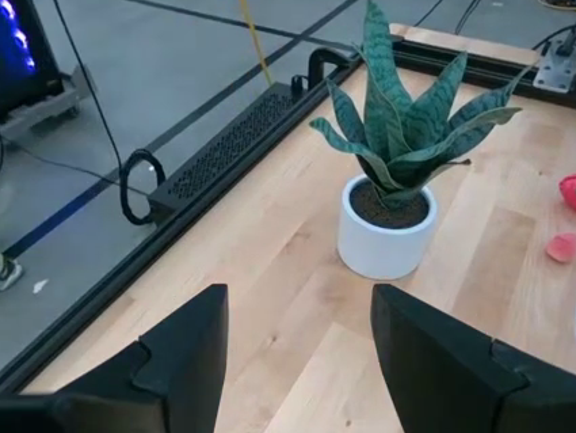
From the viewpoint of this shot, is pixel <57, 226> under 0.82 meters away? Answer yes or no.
no
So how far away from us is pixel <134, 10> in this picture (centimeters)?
330.7 centimeters
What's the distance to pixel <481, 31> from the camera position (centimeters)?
293.9 centimeters
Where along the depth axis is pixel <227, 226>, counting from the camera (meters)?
0.531 meters
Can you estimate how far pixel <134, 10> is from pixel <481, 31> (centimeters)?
247.6 centimeters
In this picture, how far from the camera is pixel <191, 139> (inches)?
85.8 inches
